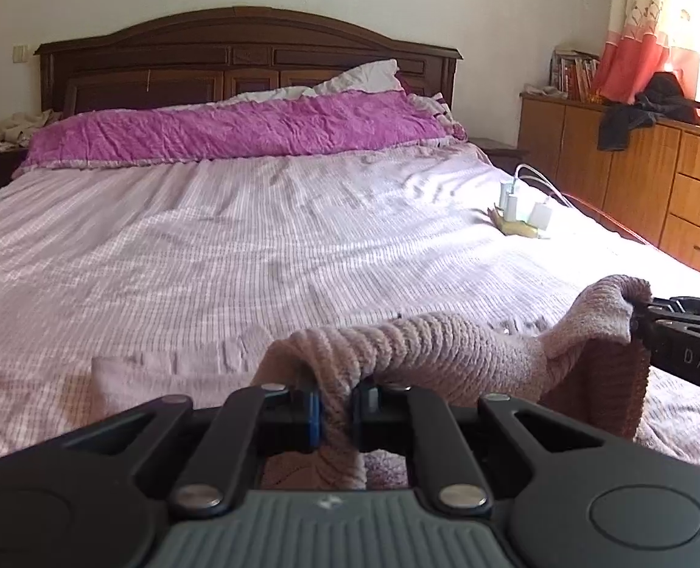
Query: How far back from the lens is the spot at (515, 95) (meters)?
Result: 2.399 m
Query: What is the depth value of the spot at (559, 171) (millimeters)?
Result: 2183 mm
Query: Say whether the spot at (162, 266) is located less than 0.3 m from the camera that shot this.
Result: No
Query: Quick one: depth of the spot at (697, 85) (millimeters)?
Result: 1460 mm
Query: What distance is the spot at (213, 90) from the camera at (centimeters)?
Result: 187.7 cm
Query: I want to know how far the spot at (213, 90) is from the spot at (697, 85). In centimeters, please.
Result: 226.8 cm
